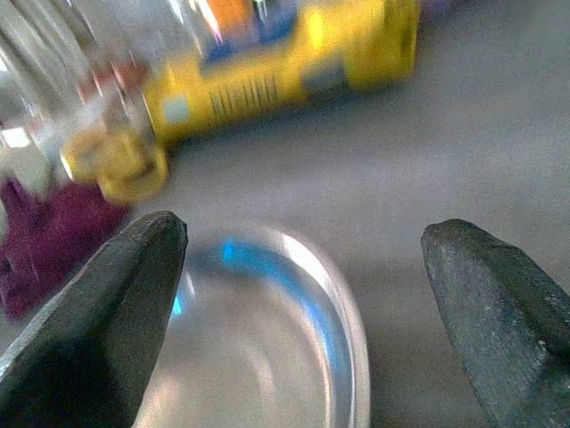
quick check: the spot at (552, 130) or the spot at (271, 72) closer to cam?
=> the spot at (552, 130)
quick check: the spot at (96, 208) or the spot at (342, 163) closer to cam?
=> the spot at (342, 163)
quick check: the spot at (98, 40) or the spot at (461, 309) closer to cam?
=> the spot at (461, 309)
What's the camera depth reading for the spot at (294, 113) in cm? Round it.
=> about 29 cm
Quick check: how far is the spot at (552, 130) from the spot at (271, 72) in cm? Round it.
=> about 18 cm
